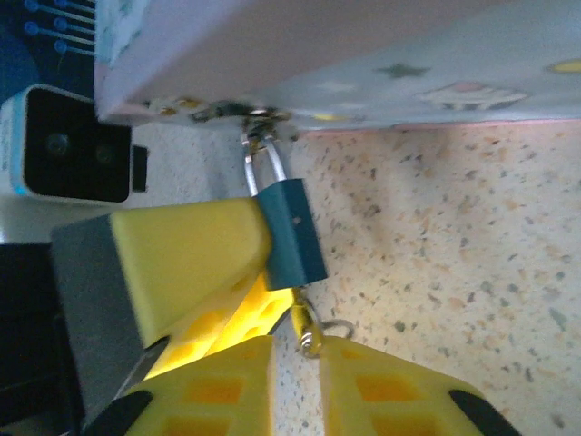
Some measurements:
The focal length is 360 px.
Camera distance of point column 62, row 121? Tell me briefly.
Depth: 13.6 cm.
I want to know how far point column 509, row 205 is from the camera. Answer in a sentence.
I'd say 8.0 cm.
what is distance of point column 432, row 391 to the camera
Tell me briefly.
Roughly 6.2 cm from the viewpoint.
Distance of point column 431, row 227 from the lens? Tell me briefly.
Close to 9.7 cm.
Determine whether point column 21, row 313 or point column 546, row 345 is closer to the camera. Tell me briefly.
Point column 546, row 345, I think.
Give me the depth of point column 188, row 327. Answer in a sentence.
It's about 8.4 cm away.
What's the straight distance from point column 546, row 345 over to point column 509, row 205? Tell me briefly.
3.1 cm
